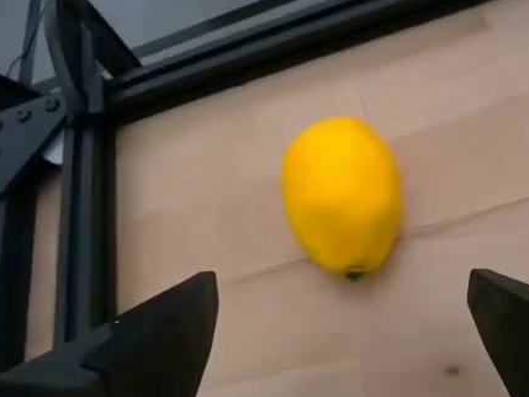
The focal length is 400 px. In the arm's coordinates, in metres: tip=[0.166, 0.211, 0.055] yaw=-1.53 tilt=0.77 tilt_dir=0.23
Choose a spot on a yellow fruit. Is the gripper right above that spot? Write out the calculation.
Yellow fruit: pixel (340, 180)
Where the gripper would land: (358, 329)
Offset right in the image ≈ 0.000 m
Offset up in the image ≈ 0.047 m
Image right, in the arm's axes = (cos(yaw), sin(yaw)) = (cos(-1.53), sin(-1.53)) = (0.041, -0.999)
Image up, in the arm's axes = (-sin(yaw), cos(yaw)) = (0.999, 0.041)
Move = offset right × image right + offset up × image up = 0.000 × (0.041, -0.999) + 0.047 × (0.999, 0.041) = (0.047, 0.002) m
New position = tip + move = (0.166, 0.211) + (0.047, 0.002) = (0.213, 0.213) m
Distance to move = √(0.047² + 0.002²) = 0.047 m
Lined up (within 0.02 m)? 0.047 ≥ 0.02, so no
